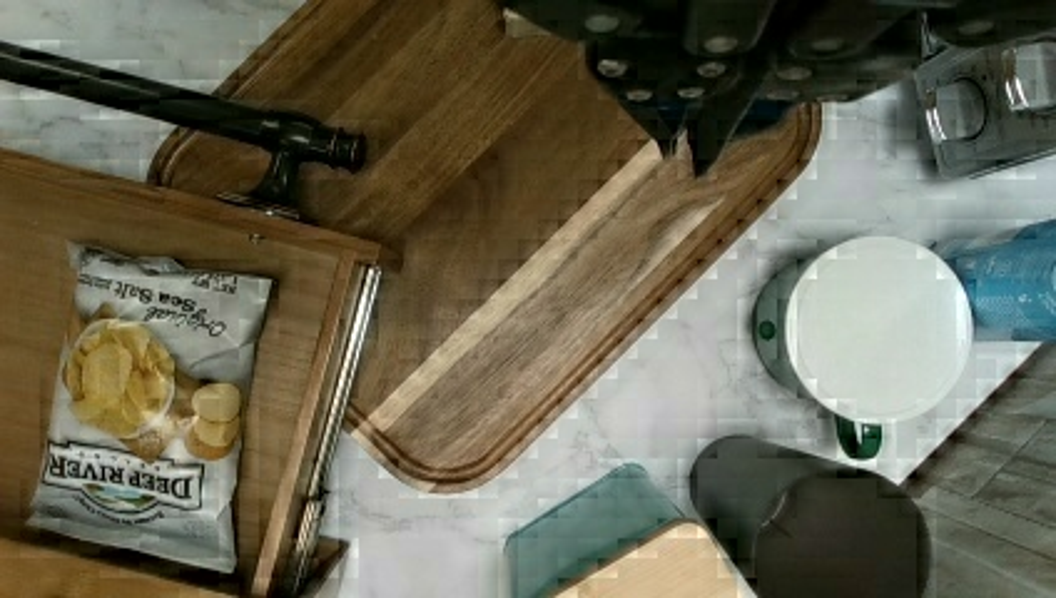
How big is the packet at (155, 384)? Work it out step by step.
Actual span ~ 16.8 cm
Edges: (130, 550), (175, 262)
Span in pixels = sqrt((175 - 130)**2 + (550 - 262)**2) = 291 px
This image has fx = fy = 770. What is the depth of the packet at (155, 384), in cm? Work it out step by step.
Distance = focal length * actual span / span in pixels = 770 * 16.8 / 291 = 44.5 cm
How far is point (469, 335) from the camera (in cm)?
52.1
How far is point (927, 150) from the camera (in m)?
0.550
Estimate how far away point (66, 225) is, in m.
0.485
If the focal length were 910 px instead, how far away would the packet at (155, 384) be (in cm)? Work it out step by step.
Distance = focal length * actual span / span in pixels = 910 * 16.8 / 291 = 52.5 cm
